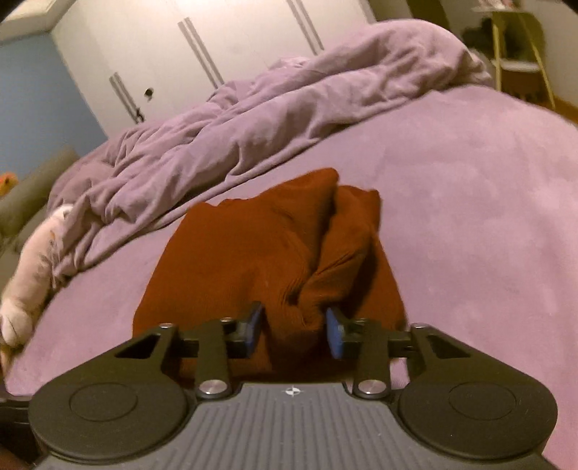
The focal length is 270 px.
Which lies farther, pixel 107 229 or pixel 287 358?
pixel 107 229

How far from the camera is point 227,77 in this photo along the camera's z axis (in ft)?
5.68

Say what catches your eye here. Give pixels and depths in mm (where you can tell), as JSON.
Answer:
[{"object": "pale soft toy", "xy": [33, 271]}, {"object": "crumpled purple duvet", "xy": [260, 127], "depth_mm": 477}]

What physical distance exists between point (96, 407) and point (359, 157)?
0.38m

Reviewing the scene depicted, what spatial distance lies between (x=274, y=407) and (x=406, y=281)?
161 millimetres

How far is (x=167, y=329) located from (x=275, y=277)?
7.7cm

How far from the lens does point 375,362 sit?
0.07 meters

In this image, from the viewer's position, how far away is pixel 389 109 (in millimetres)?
446

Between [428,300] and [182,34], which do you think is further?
[182,34]

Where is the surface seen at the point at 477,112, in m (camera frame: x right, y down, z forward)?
(0.292, -0.207, 0.314)

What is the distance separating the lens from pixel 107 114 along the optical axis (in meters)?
1.83

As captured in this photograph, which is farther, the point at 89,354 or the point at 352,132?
the point at 352,132

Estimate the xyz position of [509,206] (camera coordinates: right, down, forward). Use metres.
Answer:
(0.191, -0.033, 0.178)

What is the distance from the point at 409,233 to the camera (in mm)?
218

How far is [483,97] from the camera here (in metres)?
0.35

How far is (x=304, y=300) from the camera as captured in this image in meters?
0.13

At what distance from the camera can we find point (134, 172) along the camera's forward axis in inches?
27.08

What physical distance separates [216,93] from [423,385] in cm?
102.7
